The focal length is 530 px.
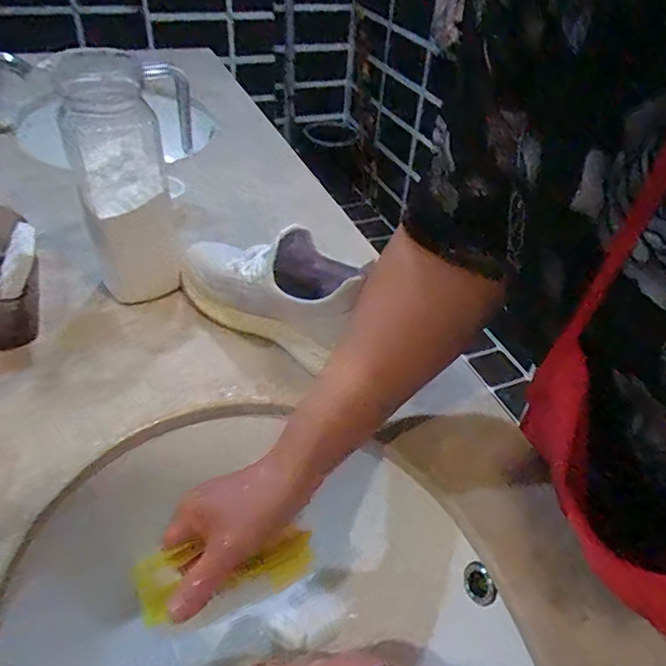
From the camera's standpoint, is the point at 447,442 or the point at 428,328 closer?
the point at 428,328

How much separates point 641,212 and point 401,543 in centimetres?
37.1

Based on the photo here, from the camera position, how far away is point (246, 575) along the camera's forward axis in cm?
39.1

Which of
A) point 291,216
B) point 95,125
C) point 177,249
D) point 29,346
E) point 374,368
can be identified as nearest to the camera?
point 374,368

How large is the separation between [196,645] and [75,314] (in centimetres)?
33.8

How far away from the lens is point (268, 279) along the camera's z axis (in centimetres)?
47.2

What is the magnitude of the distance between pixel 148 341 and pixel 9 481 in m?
0.176

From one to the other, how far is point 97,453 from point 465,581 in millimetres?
318

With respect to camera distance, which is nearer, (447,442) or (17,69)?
(447,442)

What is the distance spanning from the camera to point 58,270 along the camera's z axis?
58.3 cm

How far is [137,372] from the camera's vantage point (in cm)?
50.1

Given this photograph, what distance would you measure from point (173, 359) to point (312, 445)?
19.2 cm

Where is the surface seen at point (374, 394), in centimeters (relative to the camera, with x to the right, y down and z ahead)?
(3.2, 4.7, 40.7)

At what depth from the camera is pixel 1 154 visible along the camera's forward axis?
774 mm

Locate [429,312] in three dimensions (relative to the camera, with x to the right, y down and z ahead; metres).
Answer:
(0.073, -0.016, 0.399)

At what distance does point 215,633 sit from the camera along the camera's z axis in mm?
468

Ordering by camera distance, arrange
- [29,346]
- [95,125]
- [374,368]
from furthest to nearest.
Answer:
[29,346] → [95,125] → [374,368]

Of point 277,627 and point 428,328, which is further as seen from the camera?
point 277,627

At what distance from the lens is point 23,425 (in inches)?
17.46

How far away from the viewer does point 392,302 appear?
39.7 cm

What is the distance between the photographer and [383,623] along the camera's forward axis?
470 mm

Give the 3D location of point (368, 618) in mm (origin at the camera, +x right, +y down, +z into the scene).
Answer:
(32, 258, 476)

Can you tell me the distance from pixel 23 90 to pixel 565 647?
105.1 cm
